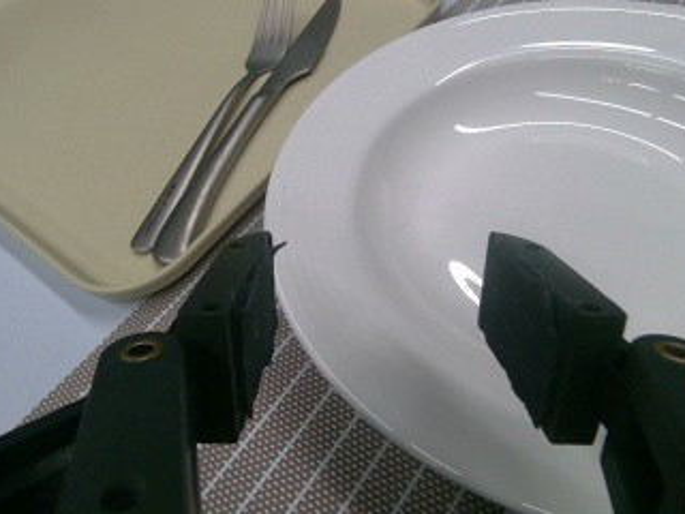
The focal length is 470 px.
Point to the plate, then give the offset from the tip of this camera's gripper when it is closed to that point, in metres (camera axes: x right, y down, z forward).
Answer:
[553,138], offset (0.082, -0.057, 0.086)

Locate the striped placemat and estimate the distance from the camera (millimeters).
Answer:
[317,427], 153 millimeters

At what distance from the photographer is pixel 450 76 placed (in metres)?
0.202

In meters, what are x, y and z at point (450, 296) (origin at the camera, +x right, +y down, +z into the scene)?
(0.038, 0.014, 0.163)

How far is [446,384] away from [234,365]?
71 millimetres

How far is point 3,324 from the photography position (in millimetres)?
197

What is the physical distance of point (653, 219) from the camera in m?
0.171

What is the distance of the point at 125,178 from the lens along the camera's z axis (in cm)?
23.6

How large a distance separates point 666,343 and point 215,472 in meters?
0.133

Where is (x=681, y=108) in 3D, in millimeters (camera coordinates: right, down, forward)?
(134, -59, 183)

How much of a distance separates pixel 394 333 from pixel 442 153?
0.095 metres

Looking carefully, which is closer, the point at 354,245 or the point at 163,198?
the point at 354,245

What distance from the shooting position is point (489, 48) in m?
0.204

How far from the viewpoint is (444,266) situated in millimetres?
171

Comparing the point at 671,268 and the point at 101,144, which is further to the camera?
the point at 101,144

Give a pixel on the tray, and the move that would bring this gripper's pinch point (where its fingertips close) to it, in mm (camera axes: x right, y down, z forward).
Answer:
(50, 129), offset (-181, -81, 159)

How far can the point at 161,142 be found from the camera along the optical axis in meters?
0.249

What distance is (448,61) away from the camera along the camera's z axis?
0.670 ft

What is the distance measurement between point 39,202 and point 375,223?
0.586 feet

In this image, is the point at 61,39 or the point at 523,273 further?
the point at 61,39
